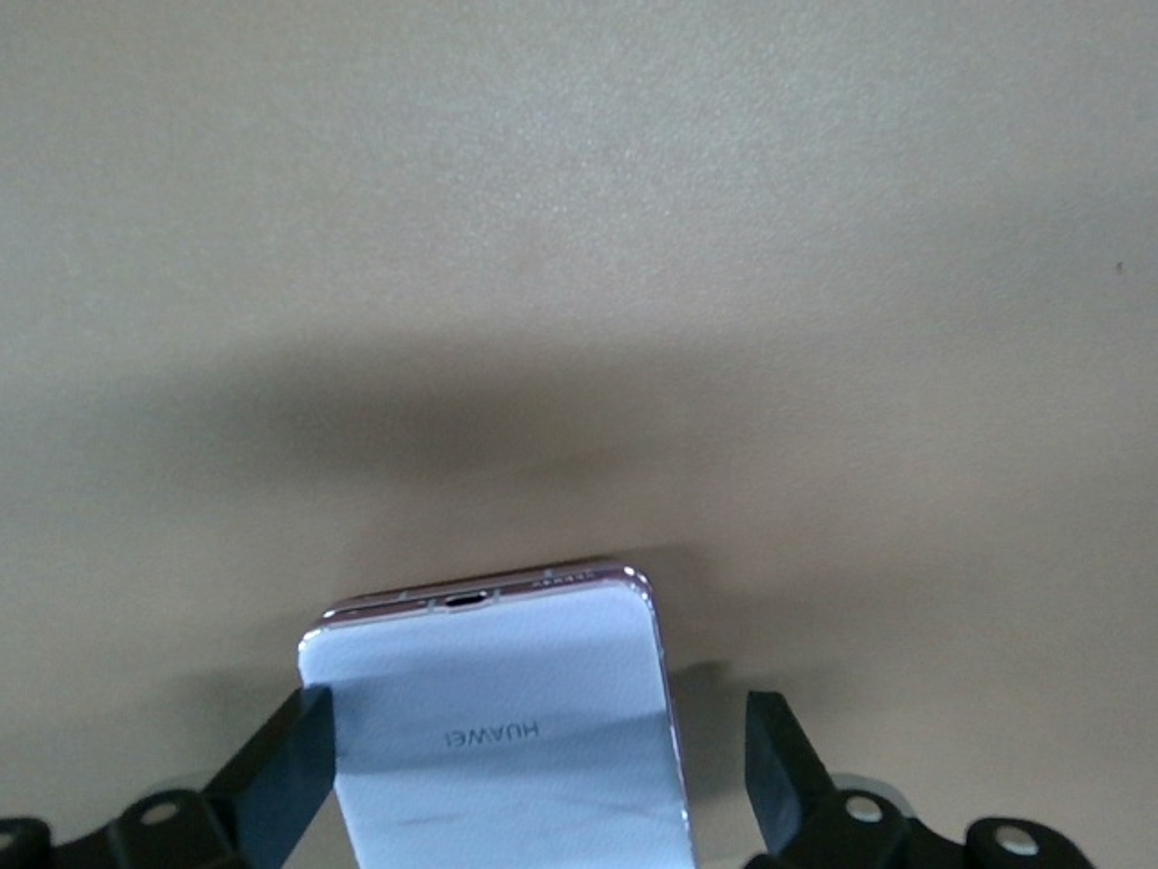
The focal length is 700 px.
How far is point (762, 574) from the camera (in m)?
0.16
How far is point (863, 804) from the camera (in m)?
0.10
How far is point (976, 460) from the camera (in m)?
0.16
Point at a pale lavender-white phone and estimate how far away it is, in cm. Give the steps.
Pixel: (503, 723)
Endpoints: (337, 761), (670, 710)
Size in pixels = √((670 - 337)² + (761 - 710)²) = 337 px
Physical size ≈ 7.0 cm
Distance = focal length · physical size / size in pixels = 700 · 7.0 / 337 = 14.5 cm
